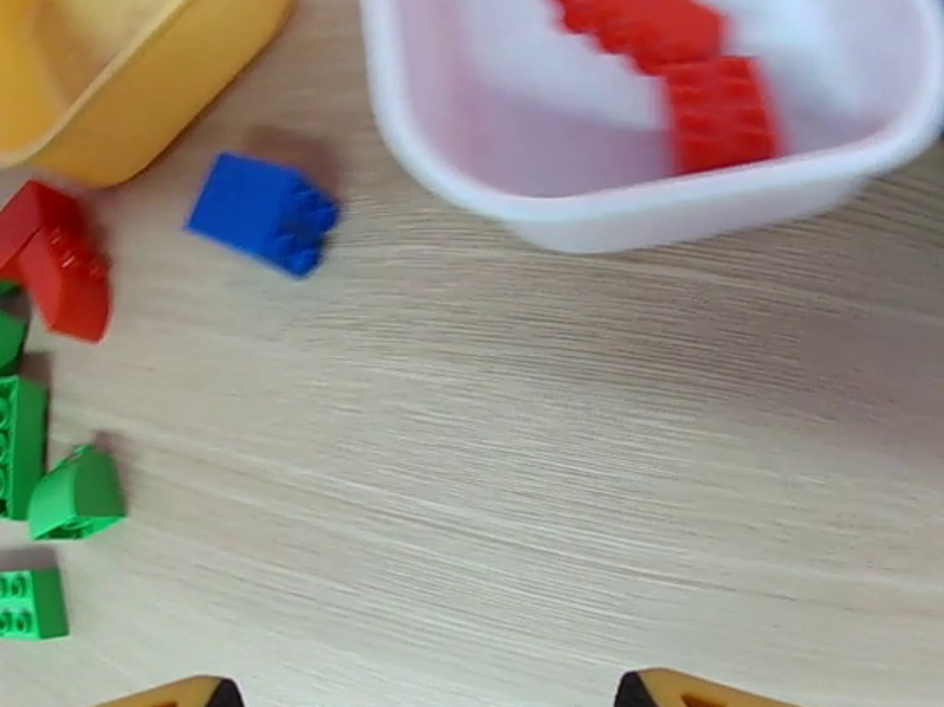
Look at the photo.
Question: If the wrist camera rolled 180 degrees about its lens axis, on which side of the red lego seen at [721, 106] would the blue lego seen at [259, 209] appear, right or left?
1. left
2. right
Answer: 2.

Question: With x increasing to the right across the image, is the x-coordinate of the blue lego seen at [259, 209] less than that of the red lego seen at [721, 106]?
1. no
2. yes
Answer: 2.

